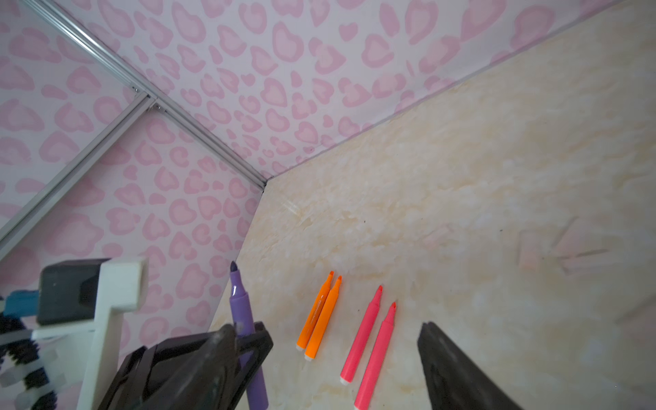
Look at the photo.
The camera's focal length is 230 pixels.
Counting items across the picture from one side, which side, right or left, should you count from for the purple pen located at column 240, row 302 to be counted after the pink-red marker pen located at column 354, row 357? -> right
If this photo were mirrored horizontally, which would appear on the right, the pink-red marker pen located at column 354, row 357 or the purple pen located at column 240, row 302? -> the purple pen
